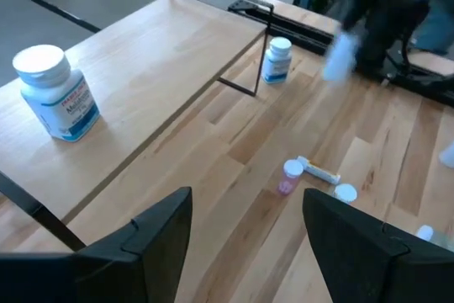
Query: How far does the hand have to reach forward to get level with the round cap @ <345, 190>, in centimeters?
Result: 22.9
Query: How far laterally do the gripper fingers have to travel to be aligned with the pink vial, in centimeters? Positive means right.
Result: +7.9
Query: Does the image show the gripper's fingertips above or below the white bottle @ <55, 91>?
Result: below
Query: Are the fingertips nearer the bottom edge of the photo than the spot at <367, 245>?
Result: no
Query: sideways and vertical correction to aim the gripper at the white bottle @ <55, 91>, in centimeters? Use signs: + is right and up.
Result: (-16.1, +2.6)
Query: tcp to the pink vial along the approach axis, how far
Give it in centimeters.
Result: 26.0
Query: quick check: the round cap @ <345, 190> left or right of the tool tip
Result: right
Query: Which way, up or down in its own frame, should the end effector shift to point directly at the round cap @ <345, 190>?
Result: down
